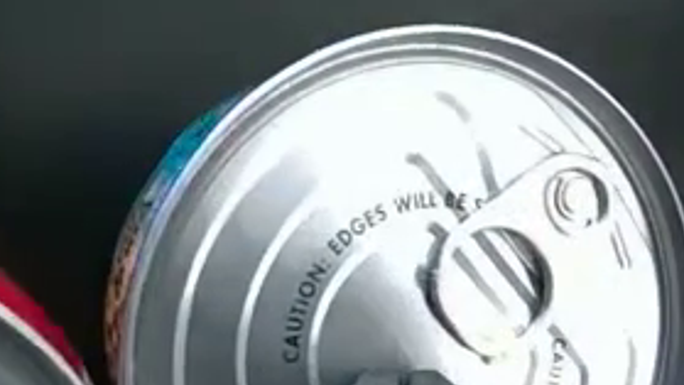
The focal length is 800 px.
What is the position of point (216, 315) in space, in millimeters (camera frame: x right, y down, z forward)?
(-16, 16, 100)

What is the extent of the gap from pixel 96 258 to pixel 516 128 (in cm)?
6.4

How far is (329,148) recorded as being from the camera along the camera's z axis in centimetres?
10.4

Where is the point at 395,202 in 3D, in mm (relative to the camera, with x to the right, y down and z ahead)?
(7, 2, 105)

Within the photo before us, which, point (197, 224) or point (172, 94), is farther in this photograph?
point (172, 94)

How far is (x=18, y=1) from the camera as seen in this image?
0.115 m

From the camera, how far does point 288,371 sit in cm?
10.1

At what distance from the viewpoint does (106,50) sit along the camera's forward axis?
11.9cm

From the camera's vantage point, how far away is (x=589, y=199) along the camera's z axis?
0.115m

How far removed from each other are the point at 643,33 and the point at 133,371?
0.355 ft

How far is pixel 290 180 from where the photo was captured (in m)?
0.102

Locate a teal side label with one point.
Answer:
(177, 158)

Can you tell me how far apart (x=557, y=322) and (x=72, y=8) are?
84mm

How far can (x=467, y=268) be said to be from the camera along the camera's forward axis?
10.8 centimetres

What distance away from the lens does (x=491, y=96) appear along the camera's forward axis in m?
0.111
